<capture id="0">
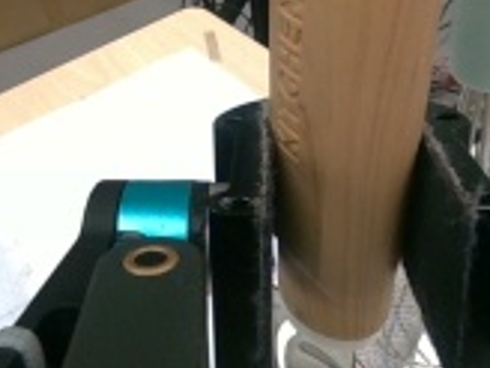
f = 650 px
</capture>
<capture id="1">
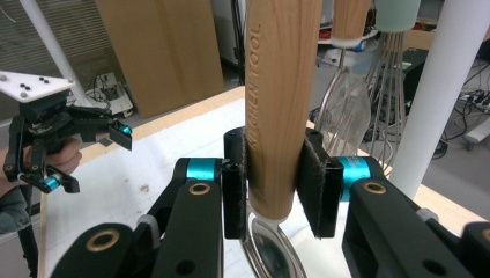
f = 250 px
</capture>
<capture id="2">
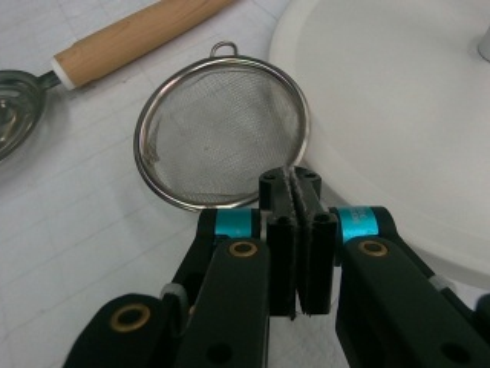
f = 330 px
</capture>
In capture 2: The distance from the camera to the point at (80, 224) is 5.6 inches.
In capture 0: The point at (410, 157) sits 3.6 inches from the camera.
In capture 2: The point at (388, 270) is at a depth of 2.5 inches.
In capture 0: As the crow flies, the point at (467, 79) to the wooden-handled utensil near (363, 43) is 3.3 inches.
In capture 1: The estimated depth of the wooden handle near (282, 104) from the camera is 3.2 inches.
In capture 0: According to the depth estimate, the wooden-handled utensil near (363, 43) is 3.2 inches from the camera.
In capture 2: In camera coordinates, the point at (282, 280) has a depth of 3.1 inches.
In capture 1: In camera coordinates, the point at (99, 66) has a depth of 90.7 inches.
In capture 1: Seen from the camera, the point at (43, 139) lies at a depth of 12.3 inches.
